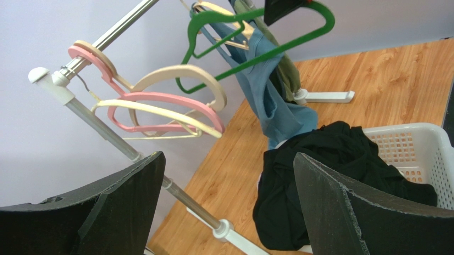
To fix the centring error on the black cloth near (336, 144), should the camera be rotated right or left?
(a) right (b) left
a
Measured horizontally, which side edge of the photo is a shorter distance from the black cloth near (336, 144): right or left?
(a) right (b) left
a
